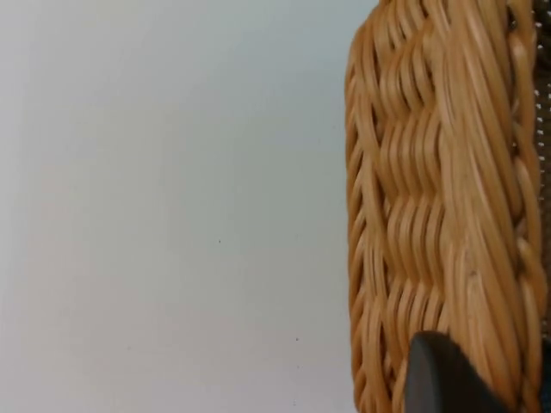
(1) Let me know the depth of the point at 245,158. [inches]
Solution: About 12.7 inches.
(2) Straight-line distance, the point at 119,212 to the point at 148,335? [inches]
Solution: About 2.7 inches.
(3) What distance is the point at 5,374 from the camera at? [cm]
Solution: About 24.7 centimetres.
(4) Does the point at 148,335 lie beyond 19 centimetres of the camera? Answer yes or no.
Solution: Yes.
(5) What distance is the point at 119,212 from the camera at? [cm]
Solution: About 28.8 centimetres.
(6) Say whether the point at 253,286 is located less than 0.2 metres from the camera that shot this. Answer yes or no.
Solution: No.
